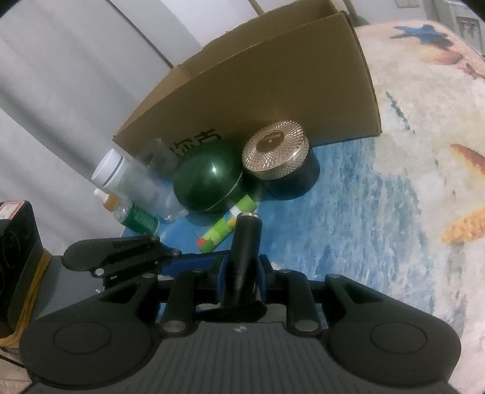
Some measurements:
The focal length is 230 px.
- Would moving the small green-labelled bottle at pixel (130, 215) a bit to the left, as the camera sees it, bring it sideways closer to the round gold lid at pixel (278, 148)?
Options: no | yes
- no
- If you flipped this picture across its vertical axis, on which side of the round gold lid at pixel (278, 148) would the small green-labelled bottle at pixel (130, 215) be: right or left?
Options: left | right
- right
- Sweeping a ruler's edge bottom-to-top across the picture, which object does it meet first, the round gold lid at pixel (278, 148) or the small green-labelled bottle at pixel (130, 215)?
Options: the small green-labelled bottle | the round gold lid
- the small green-labelled bottle
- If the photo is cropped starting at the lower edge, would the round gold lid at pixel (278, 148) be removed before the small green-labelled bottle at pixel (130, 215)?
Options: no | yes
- no
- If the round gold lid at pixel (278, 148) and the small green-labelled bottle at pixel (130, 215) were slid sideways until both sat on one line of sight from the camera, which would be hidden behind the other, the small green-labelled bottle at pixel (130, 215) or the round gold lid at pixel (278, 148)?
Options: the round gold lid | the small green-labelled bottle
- the small green-labelled bottle
